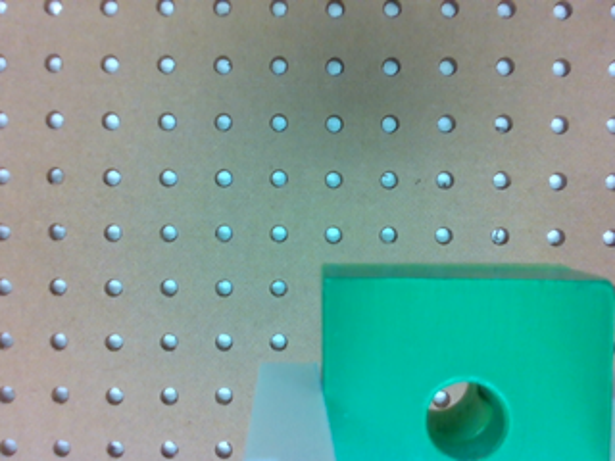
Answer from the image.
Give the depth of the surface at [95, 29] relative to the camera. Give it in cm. 26.6
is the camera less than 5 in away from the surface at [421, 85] No.
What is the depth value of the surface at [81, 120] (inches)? 10.6
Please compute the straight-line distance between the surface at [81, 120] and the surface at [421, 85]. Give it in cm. 15.4
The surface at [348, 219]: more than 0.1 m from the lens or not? Yes.
